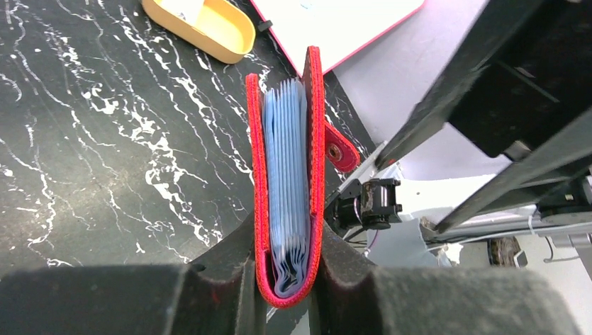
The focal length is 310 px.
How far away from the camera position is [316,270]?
0.07m

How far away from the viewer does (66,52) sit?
40.2 cm

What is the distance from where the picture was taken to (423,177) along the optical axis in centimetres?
83.0

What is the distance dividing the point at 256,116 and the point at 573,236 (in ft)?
2.70

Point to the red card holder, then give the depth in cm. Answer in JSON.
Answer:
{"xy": [315, 139], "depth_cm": 9.0}

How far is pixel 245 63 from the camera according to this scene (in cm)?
60.1

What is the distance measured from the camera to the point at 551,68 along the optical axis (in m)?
0.16

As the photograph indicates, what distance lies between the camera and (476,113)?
0.634ft

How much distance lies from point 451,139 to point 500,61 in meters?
0.62

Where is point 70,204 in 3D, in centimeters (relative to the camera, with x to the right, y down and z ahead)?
(-27.0, 4.4, 36.0)

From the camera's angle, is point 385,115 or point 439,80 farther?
point 385,115

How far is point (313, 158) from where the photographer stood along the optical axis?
0.09 m

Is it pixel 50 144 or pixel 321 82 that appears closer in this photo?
pixel 321 82

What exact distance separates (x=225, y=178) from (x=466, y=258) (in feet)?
5.46

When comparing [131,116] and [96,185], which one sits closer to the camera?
[96,185]

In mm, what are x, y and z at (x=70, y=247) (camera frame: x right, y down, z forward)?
(-262, 93, 348)

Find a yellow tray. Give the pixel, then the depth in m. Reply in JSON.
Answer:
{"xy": [203, 27], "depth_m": 0.548}

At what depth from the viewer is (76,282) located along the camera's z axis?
3.2cm

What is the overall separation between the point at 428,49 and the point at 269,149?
687mm
